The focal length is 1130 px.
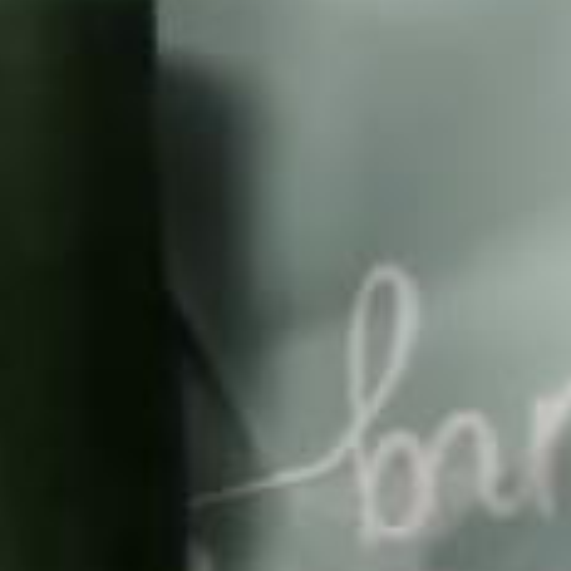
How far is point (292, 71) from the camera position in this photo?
155 millimetres

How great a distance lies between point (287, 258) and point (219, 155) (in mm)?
18

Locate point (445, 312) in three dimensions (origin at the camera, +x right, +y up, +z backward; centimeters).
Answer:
(2.1, -0.4, -15.3)

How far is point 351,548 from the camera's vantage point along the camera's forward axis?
0.180 meters

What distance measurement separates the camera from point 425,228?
0.496 feet

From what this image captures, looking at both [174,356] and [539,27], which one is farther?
[174,356]

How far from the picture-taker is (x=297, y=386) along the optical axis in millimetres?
174

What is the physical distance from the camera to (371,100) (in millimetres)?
150

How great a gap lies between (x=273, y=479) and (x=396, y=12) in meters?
0.078

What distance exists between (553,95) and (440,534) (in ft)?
0.220

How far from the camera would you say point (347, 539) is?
0.589 feet

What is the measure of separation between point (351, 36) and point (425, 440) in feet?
0.186

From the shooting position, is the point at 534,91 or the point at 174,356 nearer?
the point at 534,91

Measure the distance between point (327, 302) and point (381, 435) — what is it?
2.2 cm

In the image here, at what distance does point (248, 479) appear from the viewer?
7.41 inches

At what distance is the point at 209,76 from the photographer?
0.162 m

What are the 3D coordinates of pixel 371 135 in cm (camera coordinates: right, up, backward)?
(1.1, 1.9, -15.1)

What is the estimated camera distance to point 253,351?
176mm

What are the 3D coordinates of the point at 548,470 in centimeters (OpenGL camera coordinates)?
(3.5, -2.5, -15.2)
